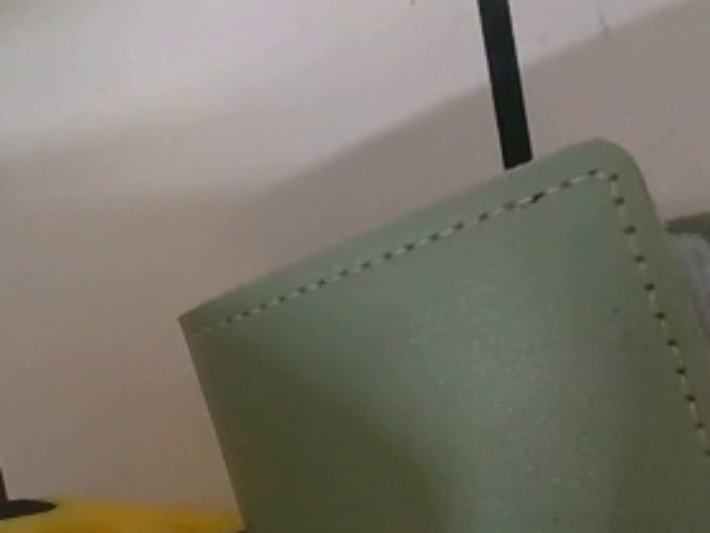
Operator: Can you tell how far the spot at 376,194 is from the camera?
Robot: The camera is 0.136 metres from the spot at 376,194.
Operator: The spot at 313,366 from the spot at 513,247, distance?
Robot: The distance is about 0.031 metres.
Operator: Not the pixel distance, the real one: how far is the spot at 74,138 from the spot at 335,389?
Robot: Around 0.064 metres.
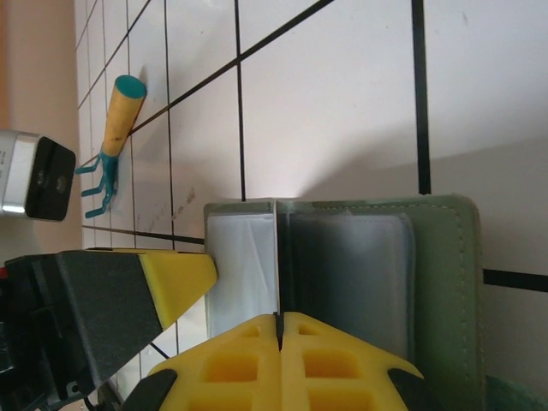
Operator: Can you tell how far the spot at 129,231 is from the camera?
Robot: The camera is 0.353 metres from the spot at 129,231.
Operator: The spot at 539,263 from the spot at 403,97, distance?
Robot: The distance is about 0.059 metres.
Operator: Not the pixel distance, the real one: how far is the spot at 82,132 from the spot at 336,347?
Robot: Around 0.597 metres.
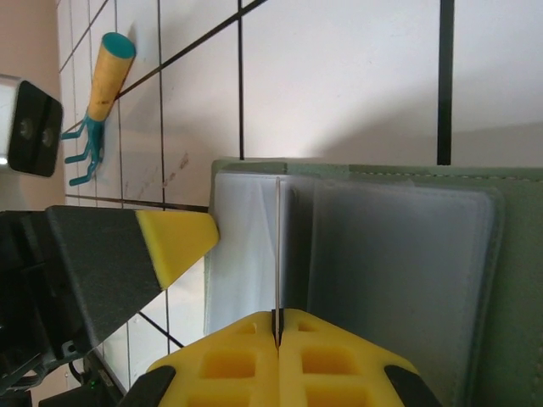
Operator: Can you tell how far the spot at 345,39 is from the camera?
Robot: The camera is 0.119 metres from the spot at 345,39.
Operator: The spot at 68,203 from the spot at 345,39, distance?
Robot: The distance is about 0.560 metres.
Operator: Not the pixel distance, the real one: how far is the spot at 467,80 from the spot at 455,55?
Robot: Around 0.008 metres.
